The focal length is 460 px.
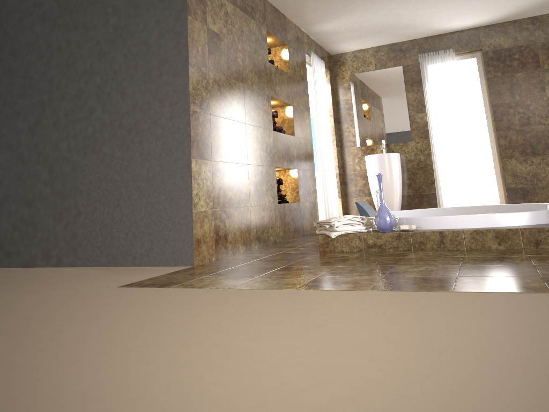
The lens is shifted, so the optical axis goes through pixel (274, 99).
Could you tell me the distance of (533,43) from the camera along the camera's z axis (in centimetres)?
594

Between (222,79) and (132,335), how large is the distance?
2.51 metres

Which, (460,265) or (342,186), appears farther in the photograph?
(342,186)

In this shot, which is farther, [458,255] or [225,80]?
[225,80]

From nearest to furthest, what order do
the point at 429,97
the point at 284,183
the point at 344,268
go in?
the point at 344,268 < the point at 284,183 < the point at 429,97

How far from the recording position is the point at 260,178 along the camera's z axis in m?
4.19

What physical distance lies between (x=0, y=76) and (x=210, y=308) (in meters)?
3.48

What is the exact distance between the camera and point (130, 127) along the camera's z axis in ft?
11.5

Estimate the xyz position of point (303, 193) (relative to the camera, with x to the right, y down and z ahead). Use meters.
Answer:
(0.32, 1.04, 5.13)

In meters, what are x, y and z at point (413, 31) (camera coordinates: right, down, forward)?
(1.87, -0.92, 6.26)

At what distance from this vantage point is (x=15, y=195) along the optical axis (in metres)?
3.90

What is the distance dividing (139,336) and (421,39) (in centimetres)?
587

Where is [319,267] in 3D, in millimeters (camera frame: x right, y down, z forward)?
(260, 963, 2657)

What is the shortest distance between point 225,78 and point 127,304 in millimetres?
2188

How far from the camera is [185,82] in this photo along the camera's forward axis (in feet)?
11.1

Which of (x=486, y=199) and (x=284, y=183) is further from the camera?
(x=486, y=199)

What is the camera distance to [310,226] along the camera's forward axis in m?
5.18

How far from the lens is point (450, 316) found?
145 cm

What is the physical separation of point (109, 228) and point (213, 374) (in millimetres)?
2597

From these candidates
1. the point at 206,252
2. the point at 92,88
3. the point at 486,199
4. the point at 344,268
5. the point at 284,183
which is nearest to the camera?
the point at 344,268

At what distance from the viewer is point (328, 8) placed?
5308 millimetres

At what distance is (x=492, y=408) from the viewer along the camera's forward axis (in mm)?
833

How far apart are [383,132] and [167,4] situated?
3966 mm
